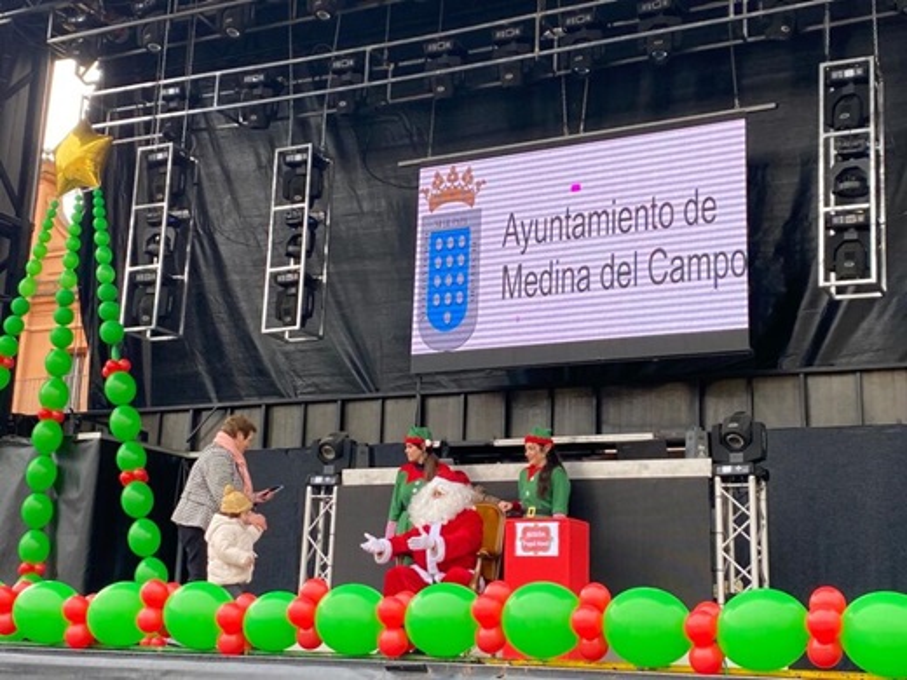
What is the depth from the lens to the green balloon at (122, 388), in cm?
793.2
